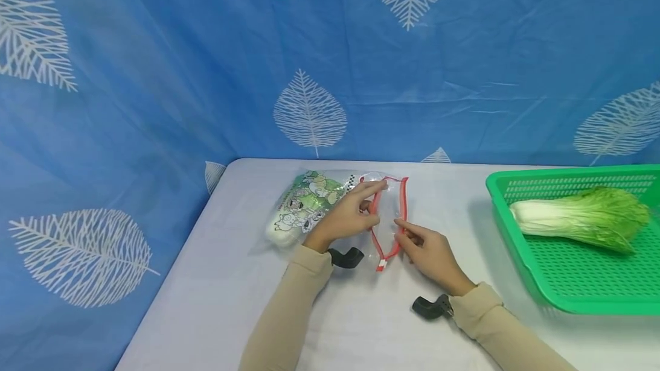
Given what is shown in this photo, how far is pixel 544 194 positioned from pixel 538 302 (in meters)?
0.218

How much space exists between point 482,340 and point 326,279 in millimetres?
248

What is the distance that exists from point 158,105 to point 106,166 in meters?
0.158

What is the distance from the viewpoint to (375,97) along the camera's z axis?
22.78 inches

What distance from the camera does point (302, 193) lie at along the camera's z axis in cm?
58.6

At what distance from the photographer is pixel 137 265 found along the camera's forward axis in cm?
48.8

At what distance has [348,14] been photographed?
452 mm

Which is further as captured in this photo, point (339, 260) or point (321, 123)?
point (321, 123)

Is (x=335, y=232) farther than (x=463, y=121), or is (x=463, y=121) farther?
(x=463, y=121)

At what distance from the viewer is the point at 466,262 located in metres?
0.539

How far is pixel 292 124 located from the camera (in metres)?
0.651

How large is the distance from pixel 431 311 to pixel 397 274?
0.301 ft

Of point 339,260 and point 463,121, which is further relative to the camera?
point 463,121

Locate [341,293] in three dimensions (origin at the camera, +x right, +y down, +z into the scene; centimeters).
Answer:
(2.1, 21.7, 52.2)

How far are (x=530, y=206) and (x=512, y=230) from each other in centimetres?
10.0

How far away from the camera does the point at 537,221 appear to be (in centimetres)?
50.6

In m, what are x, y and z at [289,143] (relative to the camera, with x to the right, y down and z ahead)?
(-0.103, -0.119, 0.714)

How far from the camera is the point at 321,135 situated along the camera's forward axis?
2.230 ft

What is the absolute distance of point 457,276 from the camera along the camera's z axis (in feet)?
1.521

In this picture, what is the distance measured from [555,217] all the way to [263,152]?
635 millimetres

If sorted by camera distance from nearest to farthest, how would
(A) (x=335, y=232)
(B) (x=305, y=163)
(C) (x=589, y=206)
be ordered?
(A) (x=335, y=232) → (C) (x=589, y=206) → (B) (x=305, y=163)

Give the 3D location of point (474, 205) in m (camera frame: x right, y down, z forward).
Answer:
(0.308, 0.047, 0.619)

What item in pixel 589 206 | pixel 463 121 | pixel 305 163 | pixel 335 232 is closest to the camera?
pixel 335 232
